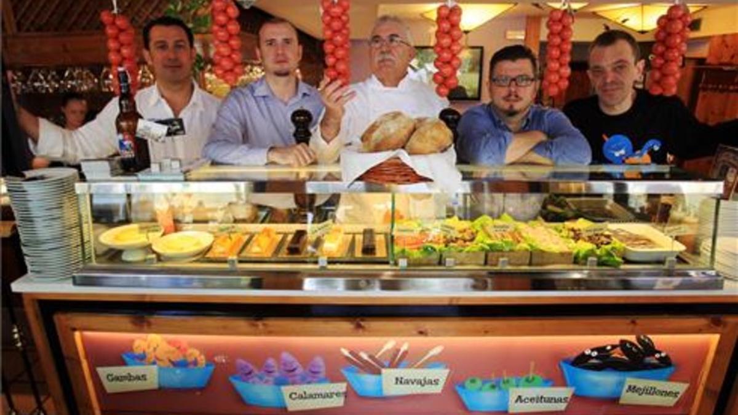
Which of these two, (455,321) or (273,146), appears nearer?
(455,321)

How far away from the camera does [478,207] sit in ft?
8.51

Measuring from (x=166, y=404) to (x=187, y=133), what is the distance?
1812 millimetres

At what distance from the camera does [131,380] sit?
2453 millimetres

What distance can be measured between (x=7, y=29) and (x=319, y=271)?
5351mm

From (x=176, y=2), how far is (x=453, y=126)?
3.31 m

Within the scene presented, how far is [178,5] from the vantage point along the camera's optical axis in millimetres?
4469

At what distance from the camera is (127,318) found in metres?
2.31

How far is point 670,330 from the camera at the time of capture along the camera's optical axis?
2.31 metres

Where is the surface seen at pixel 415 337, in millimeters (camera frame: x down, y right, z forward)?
(591, 211, 2330)

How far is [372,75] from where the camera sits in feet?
11.3

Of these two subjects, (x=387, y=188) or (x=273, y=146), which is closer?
(x=387, y=188)

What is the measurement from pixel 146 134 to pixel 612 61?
282 centimetres

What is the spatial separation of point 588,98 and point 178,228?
2.96 metres

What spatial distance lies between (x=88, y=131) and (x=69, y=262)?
4.79 feet

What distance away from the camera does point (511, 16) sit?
9.83 metres

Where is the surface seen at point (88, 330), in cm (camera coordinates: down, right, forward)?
(56, -129, 235)

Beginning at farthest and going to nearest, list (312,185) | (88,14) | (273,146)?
(88,14) → (273,146) → (312,185)

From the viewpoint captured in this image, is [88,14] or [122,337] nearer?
[122,337]

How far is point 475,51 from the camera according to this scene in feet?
33.5

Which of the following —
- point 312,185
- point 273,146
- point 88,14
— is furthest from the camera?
point 88,14

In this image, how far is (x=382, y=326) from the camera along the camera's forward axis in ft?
7.49

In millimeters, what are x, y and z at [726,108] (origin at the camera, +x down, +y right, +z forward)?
(-1335, 4814, 6926)
